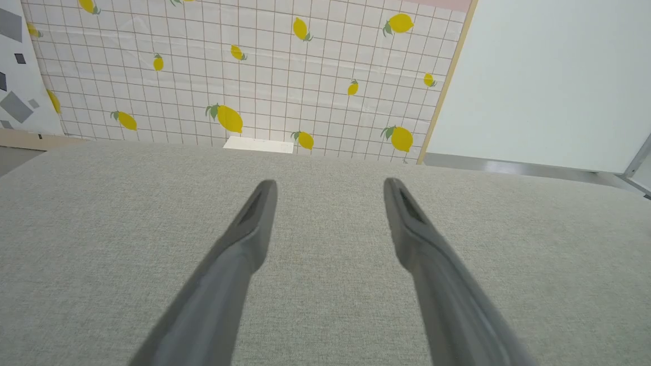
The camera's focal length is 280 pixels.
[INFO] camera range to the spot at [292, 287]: 22.2 cm
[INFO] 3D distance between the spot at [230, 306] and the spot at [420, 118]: 94.5 cm
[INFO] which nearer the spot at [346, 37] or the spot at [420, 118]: The spot at [346, 37]
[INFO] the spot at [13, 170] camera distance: 33.0 cm
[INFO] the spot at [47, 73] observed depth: 77.3 cm
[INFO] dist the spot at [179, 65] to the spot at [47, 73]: 42.4 cm
